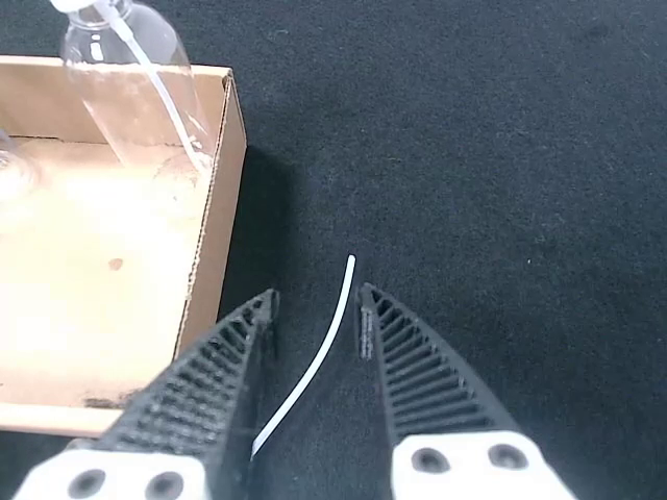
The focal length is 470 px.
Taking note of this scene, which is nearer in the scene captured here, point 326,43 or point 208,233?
point 208,233

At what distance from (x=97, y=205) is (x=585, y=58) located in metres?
0.28

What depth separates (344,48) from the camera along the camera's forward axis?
281 mm

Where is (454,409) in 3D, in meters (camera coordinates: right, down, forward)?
(0.026, 0.034, 0.097)

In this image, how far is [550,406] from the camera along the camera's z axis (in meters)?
0.19

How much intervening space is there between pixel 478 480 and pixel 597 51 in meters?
0.28

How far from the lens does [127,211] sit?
235 millimetres

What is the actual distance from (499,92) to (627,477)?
192 mm

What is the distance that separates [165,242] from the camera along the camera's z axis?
0.744 ft

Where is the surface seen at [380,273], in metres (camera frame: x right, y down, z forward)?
(0.025, 0.013, 0.216)

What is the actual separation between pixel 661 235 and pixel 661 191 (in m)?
0.03

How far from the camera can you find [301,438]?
18.7cm

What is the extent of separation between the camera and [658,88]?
0.851 feet

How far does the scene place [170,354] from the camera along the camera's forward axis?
20.1cm

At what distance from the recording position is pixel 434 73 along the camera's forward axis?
10.63 inches

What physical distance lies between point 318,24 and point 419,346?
0.790 feet

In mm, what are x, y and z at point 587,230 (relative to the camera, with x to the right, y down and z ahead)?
(122, -6, 222)

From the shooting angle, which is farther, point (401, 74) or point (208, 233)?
point (401, 74)

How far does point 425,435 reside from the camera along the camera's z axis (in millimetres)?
89

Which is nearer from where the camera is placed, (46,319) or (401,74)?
(46,319)

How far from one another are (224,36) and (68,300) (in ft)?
0.58
